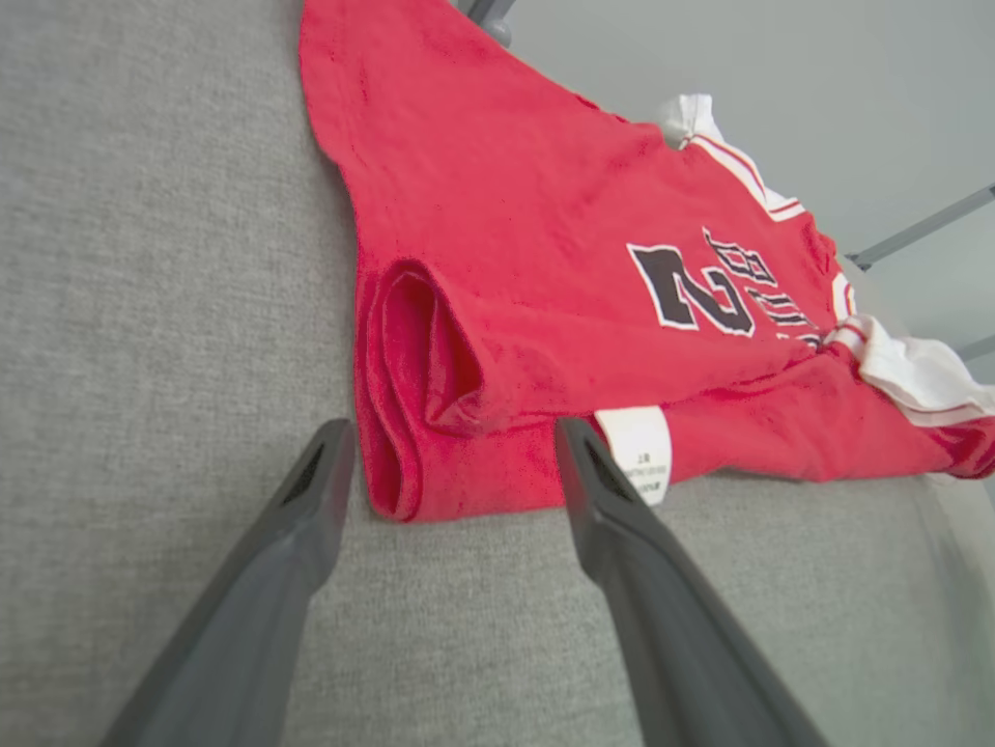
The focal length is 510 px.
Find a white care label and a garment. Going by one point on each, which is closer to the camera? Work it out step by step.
White care label: at (634, 426), depth ≈ 14.9 cm
Garment: at (593, 273), depth ≈ 20.3 cm
Comparison: 14.9 < 20.3
Closer to the camera: white care label
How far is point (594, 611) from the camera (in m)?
0.138
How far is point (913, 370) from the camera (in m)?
0.294
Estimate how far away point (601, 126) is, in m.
0.268
